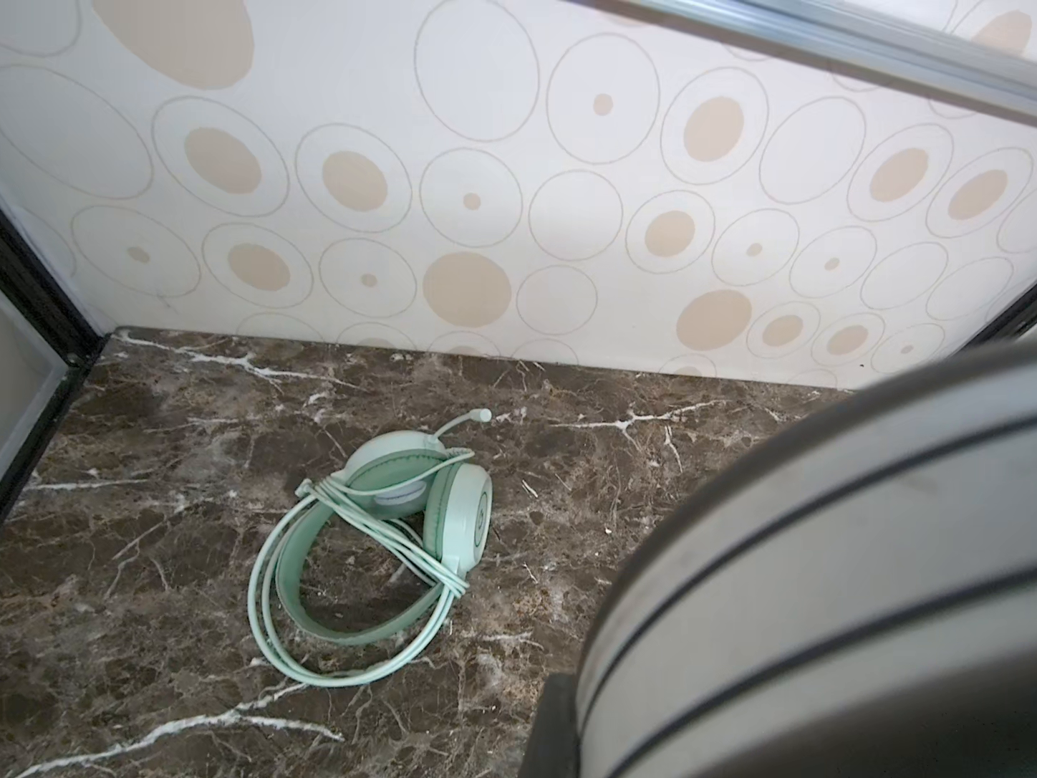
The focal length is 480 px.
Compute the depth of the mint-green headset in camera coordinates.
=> 44.6 cm
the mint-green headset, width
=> 19.4 cm
